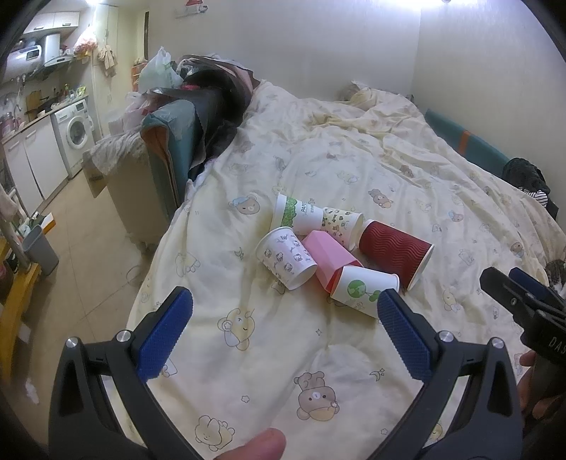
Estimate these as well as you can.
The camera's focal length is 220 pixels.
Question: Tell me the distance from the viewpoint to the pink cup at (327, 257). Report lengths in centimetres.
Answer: It's 30.2 centimetres away.

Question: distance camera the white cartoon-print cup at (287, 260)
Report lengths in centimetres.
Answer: Its depth is about 28.6 centimetres.

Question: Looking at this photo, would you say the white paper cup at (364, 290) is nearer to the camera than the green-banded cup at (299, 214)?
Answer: Yep

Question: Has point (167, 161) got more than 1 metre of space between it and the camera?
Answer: Nope

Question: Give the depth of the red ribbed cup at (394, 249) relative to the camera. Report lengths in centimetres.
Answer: It's roughly 31.1 centimetres from the lens.

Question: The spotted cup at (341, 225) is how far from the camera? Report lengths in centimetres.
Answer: 35.5 centimetres from the camera.

